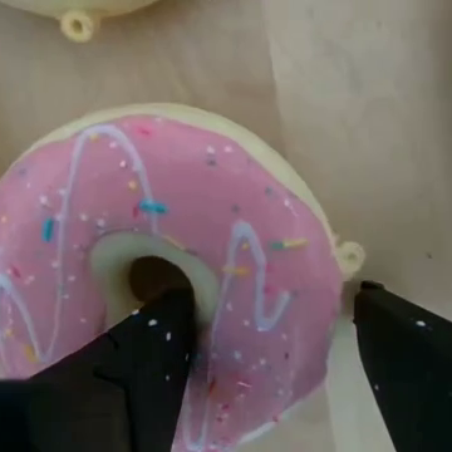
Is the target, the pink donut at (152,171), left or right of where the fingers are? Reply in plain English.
Confirmed: left.

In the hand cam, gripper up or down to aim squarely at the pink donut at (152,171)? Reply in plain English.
Looks like up.

